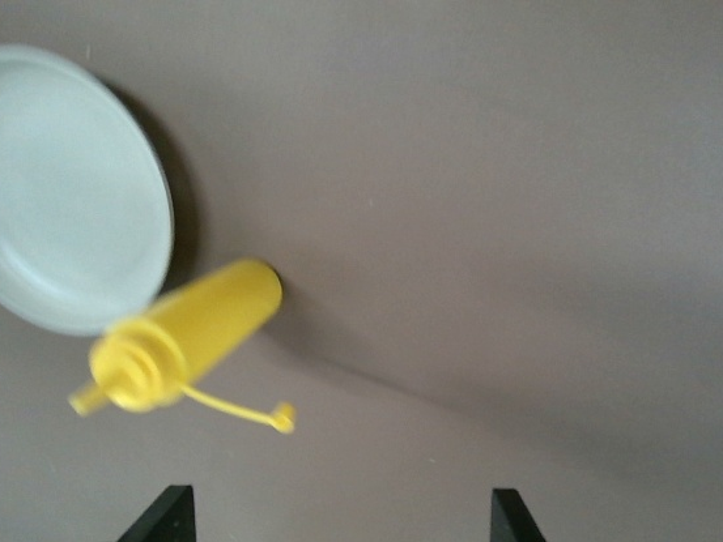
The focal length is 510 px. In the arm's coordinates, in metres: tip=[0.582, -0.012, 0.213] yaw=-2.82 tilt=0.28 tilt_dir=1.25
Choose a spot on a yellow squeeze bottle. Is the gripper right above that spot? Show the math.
Yellow squeeze bottle: pixel (149, 358)
Going straight down, the gripper lands at: (413, 299)
Offset right in the image ≈ -0.116 m
Offset up in the image ≈ 0.010 m, after correcting for the viewing angle (in raw pixels, the point is below the landing spot)
Image right, in the arm's axes = (cos(yaw), sin(yaw)) = (cos(-2.82), sin(-2.82)) = (-0.949, -0.316)
Image up, in the arm's axes = (-sin(yaw), cos(yaw)) = (0.316, -0.949)
Move = offset right × image right + offset up × image up = -0.116 × (-0.949, -0.316) + 0.010 × (0.316, -0.949) = (0.113, 0.027) m
New position = tip + move = (0.582, -0.012) + (0.113, 0.027) = (0.695, 0.015) m
Length of the move = √(0.113² + 0.027²) = 0.116 m
Lined up (within 0.02 m)? 0.116 ≥ 0.02, so no
